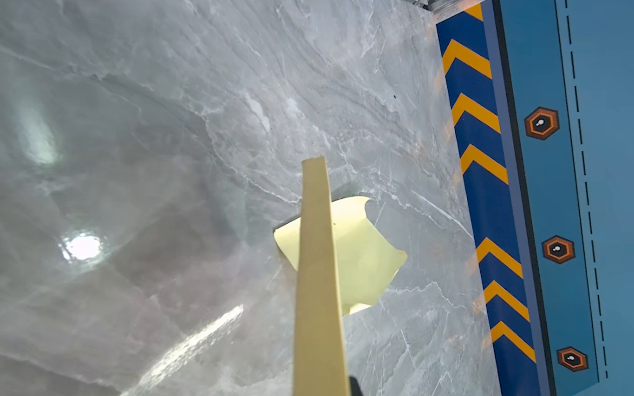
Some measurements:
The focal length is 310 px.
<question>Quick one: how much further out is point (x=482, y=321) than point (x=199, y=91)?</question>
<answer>33.2 centimetres</answer>
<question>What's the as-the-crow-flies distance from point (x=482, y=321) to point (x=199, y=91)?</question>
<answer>53.4 centimetres</answer>
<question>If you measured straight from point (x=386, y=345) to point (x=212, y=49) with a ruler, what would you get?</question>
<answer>25.3 centimetres</answer>
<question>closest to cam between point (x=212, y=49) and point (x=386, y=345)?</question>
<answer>point (x=212, y=49)</answer>
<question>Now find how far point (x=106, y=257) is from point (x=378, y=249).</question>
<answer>19.1 centimetres</answer>
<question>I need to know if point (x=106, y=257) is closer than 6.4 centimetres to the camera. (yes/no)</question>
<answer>no</answer>
